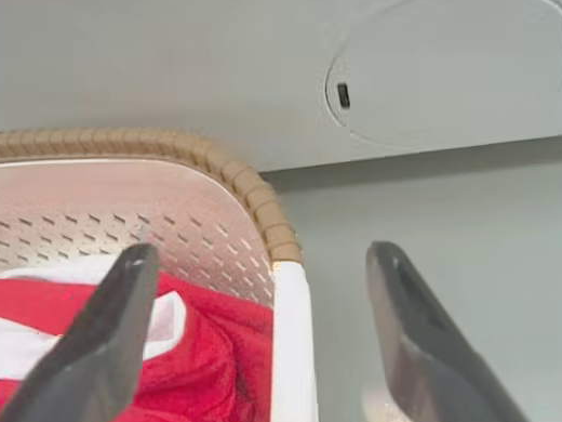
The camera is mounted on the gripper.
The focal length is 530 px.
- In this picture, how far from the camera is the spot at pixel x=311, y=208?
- 338 millimeters
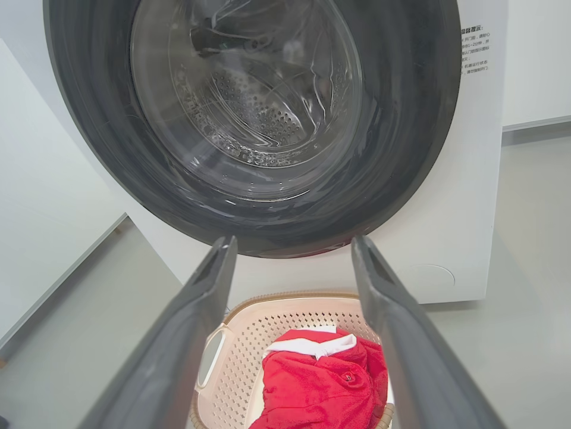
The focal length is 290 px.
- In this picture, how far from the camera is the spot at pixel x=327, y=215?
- 439 millimeters
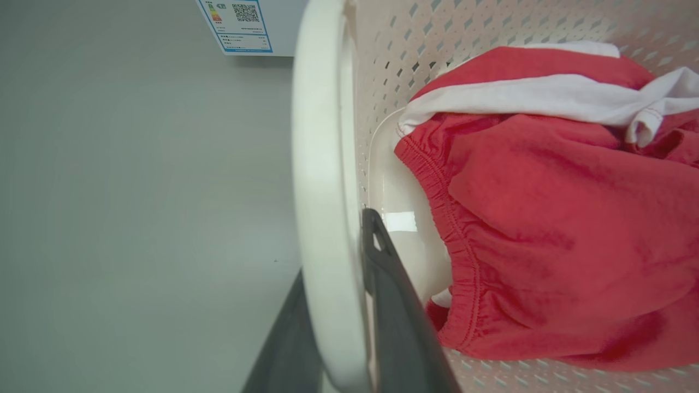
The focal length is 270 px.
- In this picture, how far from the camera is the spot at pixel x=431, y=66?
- 170 millimeters
